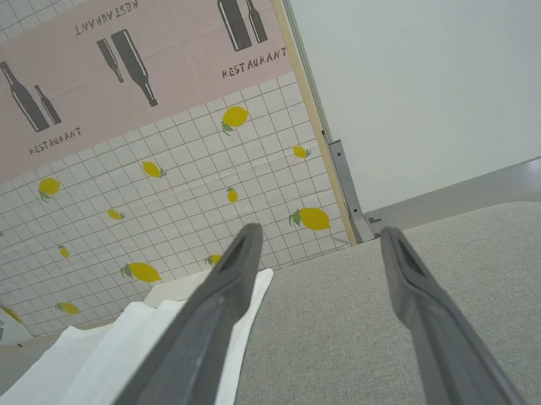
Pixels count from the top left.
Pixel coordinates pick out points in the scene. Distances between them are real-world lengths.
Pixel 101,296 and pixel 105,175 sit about 461 millimeters from each other.
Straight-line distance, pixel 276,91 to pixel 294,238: 439 millimeters.
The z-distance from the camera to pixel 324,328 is 284 millimeters.
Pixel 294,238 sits 940 millimeters from the camera.
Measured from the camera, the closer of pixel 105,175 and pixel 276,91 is pixel 276,91.
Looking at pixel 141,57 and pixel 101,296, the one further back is pixel 101,296.
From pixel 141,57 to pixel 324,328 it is 793 millimeters.
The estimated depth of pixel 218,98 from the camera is 806 millimeters.
